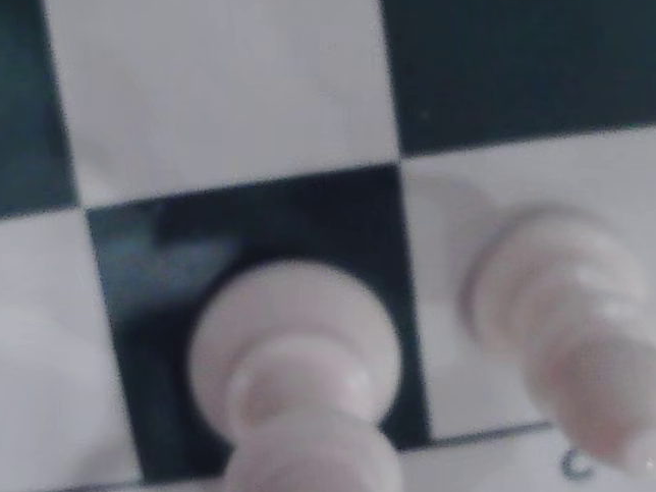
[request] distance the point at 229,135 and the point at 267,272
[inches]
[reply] 0.6 in
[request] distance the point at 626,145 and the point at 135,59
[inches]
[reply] 2.3 in
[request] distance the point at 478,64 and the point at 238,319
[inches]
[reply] 1.6 in
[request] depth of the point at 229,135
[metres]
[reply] 0.144 m
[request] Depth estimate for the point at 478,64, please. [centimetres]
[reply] 14.3 cm
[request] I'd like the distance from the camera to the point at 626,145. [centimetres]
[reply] 14.6 cm
